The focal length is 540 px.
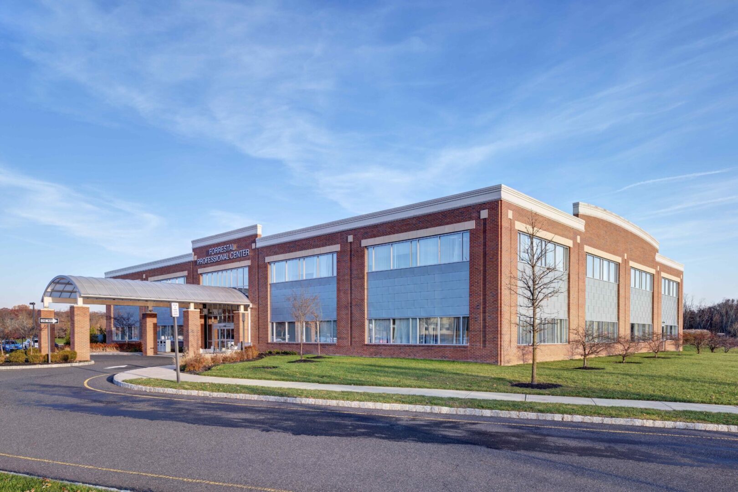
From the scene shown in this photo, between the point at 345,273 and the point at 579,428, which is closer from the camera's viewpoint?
the point at 579,428

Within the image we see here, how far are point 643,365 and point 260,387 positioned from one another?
21518 millimetres

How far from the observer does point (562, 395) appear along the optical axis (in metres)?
16.2

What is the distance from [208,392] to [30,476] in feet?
31.1

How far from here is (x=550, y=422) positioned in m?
12.4

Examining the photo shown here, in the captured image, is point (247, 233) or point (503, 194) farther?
point (247, 233)

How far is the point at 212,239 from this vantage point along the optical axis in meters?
48.7

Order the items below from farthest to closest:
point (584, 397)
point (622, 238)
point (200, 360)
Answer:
1. point (622, 238)
2. point (200, 360)
3. point (584, 397)

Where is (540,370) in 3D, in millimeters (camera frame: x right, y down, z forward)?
(7716, 5590, 24406)

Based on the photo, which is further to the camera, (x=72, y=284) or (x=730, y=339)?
(x=730, y=339)

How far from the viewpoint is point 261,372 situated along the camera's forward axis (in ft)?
75.9

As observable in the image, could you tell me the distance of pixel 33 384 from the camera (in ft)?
69.4

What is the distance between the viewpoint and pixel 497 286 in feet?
91.2

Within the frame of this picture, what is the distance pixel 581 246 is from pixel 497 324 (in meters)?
12.0

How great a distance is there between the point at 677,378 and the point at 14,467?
22.2 metres

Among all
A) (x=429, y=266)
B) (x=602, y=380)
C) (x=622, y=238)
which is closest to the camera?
(x=602, y=380)

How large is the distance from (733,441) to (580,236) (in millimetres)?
26712

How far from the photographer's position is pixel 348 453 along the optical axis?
30.9ft

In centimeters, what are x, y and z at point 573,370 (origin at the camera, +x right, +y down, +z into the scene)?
(929, 565, 2467)

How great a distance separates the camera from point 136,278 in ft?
193

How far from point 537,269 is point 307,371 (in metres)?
15.1

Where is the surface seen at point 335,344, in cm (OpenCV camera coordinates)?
(-228, 659, 3653)

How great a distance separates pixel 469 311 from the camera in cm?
2906
